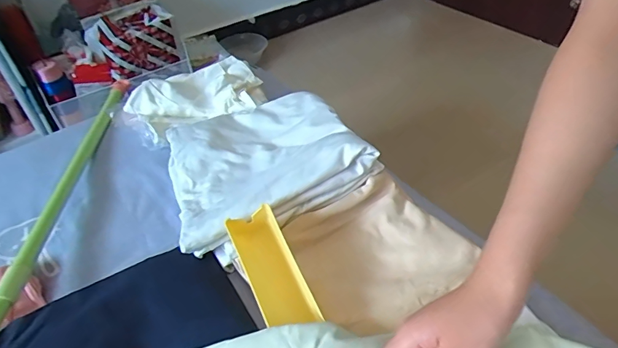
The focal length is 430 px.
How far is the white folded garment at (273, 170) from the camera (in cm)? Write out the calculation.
Edges: (180, 235), (379, 152)
Actual size ≈ 30.6 cm
Size in pixels = √((379 - 180)² + (235 - 152)²) = 216 px
Depth = focal length · actual size / size in pixels = 430 · 30.6 / 216 = 60.9 cm
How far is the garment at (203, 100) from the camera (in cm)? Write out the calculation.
Edges: (126, 113), (247, 65)
Actual size ≈ 23.0 cm
Size in pixels = √((247 - 126)² + (113 - 65)²) = 130 px
Depth = focal length · actual size / size in pixels = 430 · 23.0 / 130 = 76.1 cm
